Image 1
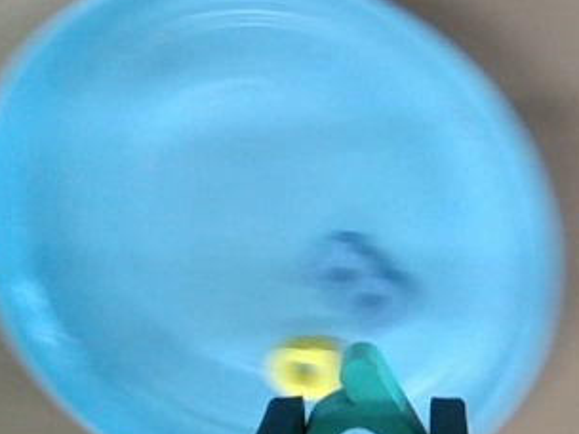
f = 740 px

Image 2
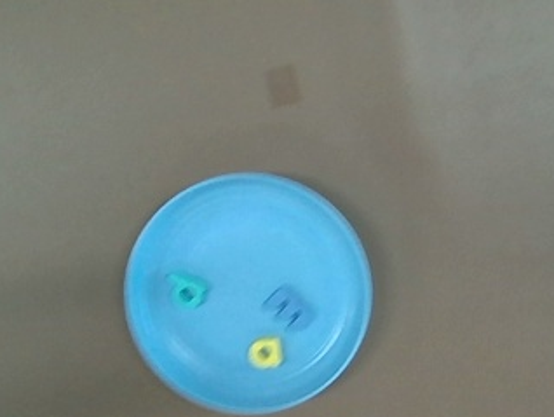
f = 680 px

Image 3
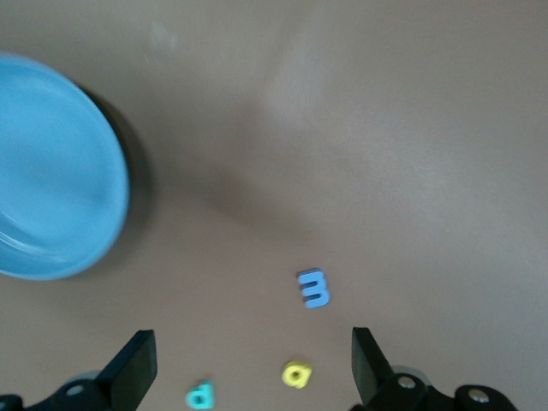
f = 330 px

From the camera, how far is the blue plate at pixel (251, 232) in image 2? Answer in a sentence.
The distance from the camera to the blue plate at pixel (251, 232) in image 2 is 56.2 cm.
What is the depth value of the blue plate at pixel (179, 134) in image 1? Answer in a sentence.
The estimated depth of the blue plate at pixel (179, 134) in image 1 from the camera is 26.4 cm.
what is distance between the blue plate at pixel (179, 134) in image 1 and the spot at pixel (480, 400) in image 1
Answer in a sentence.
The blue plate at pixel (179, 134) in image 1 and the spot at pixel (480, 400) in image 1 sit about 14.1 cm from each other.
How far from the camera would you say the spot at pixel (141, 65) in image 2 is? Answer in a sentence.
Seen from the camera, the spot at pixel (141, 65) in image 2 lies at a depth of 56.0 cm.
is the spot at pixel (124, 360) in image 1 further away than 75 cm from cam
No.
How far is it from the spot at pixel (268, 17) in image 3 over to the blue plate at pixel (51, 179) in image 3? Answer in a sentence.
distance from the spot at pixel (268, 17) in image 3 to the blue plate at pixel (51, 179) in image 3 is roughly 25.3 cm
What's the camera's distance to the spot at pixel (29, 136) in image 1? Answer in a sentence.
The distance between the lens and the spot at pixel (29, 136) in image 1 is 26.4 cm.
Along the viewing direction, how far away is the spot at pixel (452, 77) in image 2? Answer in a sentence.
The spot at pixel (452, 77) in image 2 has a depth from the camera of 54.5 cm.
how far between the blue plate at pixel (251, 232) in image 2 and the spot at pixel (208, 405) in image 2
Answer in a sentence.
The distance separating the blue plate at pixel (251, 232) in image 2 and the spot at pixel (208, 405) in image 2 is roughly 15.7 cm.
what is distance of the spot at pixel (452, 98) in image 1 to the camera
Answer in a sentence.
Looking through the camera, the spot at pixel (452, 98) in image 1 is about 22.5 cm away.
